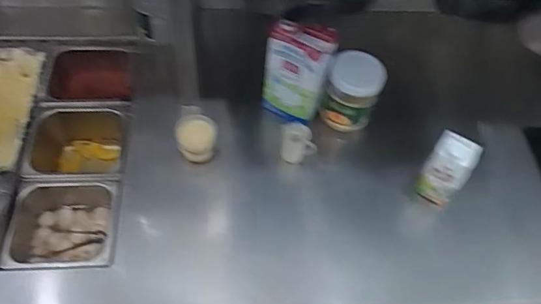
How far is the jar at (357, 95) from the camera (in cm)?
86.8
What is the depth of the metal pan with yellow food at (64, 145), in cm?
92.7
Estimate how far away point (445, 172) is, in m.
0.779
